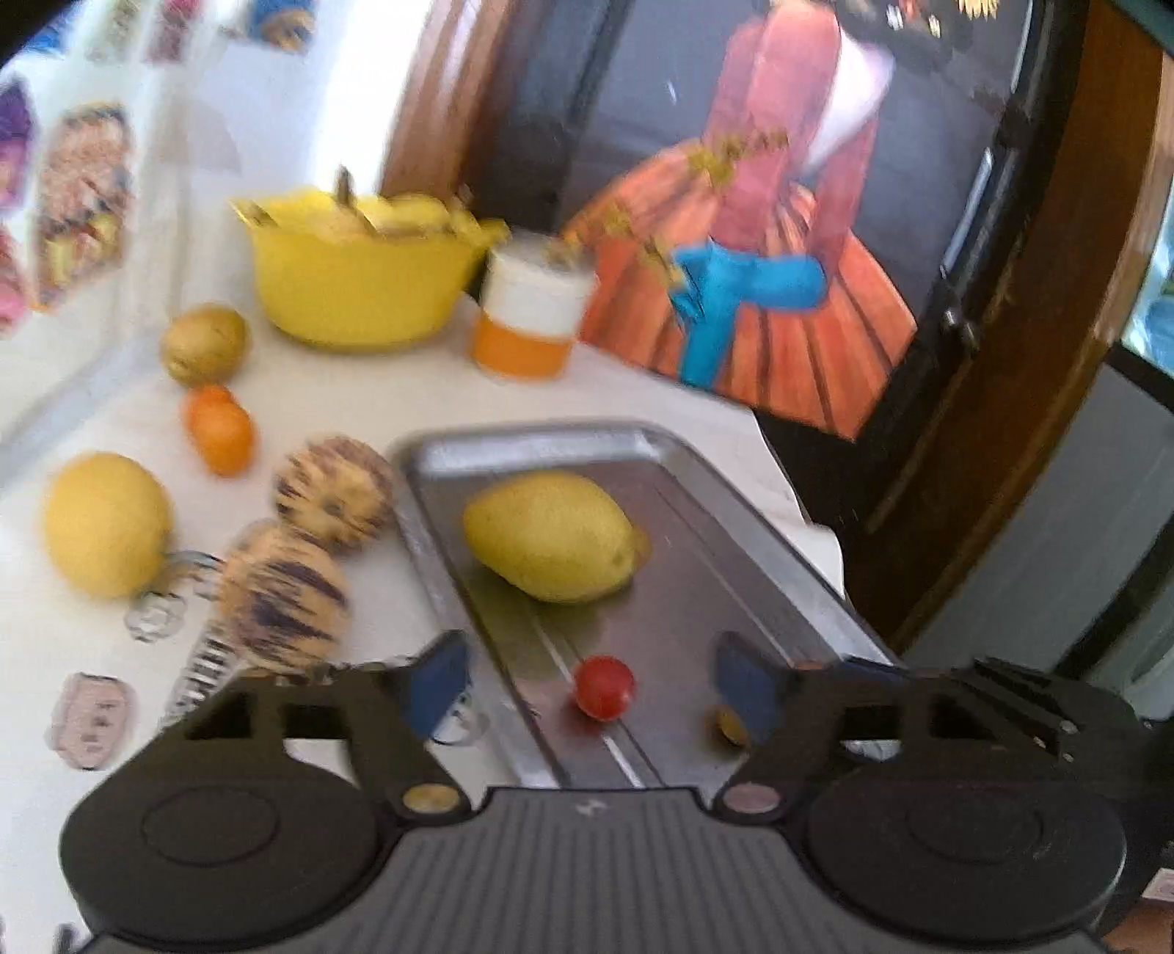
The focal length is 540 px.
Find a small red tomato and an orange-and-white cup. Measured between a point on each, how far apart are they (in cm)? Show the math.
Small red tomato: at (605, 684), depth ≈ 18.8 cm
Orange-and-white cup: at (536, 296), depth ≈ 36.0 cm
Offset across the image ≈ 21.6 cm
Depth offset = 36.0 - 18.8 = 17.2 cm
Distance = √(offset across the image² + depth offset²) = √(21.6² + 17.2²) = 27.6 cm
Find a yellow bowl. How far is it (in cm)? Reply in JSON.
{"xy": [360, 293], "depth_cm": 31.3}
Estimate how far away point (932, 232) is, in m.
0.643
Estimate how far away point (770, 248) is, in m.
0.672
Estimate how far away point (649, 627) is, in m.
0.240
